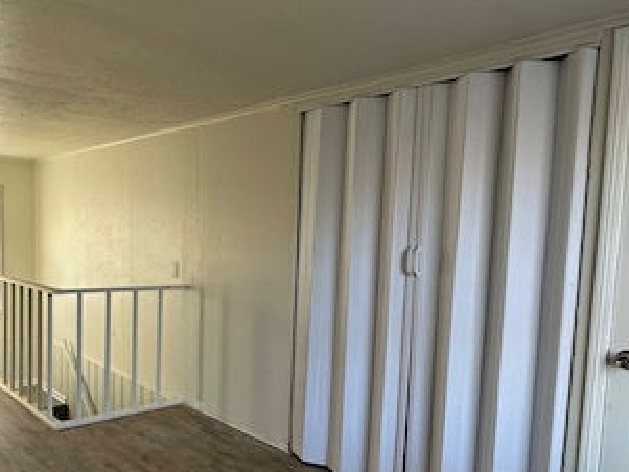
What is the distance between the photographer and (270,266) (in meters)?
3.55

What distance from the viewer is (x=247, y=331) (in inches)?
146

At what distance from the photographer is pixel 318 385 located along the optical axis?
3.23m

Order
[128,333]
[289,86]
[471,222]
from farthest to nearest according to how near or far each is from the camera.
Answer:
[128,333] > [289,86] > [471,222]

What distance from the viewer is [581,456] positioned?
7.46ft

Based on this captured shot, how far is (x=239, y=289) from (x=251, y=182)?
0.71 m

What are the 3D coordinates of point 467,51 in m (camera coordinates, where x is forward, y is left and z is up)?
(2.61, -0.63, 0.78)

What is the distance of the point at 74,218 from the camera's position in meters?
5.74

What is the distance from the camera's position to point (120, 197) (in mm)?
5047

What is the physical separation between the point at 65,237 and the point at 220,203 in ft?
9.31

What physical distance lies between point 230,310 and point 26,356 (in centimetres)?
183

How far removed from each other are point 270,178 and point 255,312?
2.83 feet

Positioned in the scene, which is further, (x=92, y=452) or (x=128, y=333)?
(x=128, y=333)

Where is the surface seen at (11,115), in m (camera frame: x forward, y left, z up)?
(3.88, 2.14, 0.83)

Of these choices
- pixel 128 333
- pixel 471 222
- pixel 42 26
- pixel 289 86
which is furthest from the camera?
pixel 128 333

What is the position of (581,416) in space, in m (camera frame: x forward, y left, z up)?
(2.30, -1.03, -0.72)

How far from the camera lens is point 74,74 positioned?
284cm

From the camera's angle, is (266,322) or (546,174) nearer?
(546,174)

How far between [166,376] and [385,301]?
232 centimetres

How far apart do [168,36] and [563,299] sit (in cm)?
190

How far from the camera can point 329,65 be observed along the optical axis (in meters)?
2.78

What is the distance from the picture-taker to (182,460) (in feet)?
10.4
